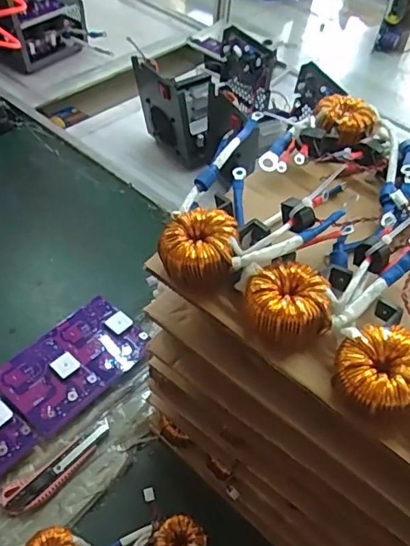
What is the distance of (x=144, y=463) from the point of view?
635mm

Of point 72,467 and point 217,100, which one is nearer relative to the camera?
point 72,467

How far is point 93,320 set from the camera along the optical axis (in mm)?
736

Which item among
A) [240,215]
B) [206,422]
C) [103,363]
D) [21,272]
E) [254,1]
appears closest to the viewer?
[240,215]

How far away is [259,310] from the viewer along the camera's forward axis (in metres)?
0.34

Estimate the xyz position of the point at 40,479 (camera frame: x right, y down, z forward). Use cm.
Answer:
(-19.9, 25.0, 59.0)

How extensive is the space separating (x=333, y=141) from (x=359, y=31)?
1.48 m

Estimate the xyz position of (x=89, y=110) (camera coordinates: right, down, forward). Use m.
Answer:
(-0.273, -0.382, 1.195)

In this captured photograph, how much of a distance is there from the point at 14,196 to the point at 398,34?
3.642 feet

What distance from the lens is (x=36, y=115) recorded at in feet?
3.70

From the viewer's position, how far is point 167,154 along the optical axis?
103.1 cm

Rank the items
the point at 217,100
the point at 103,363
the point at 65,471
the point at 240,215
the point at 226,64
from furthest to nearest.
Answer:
the point at 226,64 > the point at 217,100 > the point at 103,363 > the point at 65,471 > the point at 240,215

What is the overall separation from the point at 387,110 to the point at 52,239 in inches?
42.69

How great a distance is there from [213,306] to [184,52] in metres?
1.19

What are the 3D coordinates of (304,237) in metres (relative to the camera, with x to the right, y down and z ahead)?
(0.074, -0.026, 0.374)

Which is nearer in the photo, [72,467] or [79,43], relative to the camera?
[72,467]

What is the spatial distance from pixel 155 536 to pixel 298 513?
169mm

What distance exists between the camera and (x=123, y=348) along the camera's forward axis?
0.71 meters

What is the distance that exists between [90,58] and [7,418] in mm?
970

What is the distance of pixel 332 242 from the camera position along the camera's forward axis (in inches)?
15.93

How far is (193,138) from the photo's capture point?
3.224ft

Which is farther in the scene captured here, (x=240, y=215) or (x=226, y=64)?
(x=226, y=64)

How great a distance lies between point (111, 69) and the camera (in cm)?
127.9
